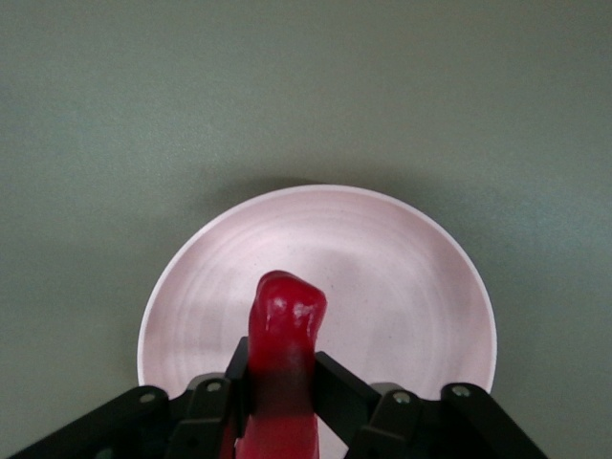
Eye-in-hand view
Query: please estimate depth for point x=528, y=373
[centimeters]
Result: About 24.4 cm.
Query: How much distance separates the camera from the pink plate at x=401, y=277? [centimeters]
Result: About 21.8 cm.
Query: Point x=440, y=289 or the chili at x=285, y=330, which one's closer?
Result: The chili at x=285, y=330.
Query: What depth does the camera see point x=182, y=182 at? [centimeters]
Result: About 21.0 cm.
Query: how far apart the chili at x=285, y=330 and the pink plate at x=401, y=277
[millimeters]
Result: About 105 mm.
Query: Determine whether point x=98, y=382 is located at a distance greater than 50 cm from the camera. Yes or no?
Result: No.
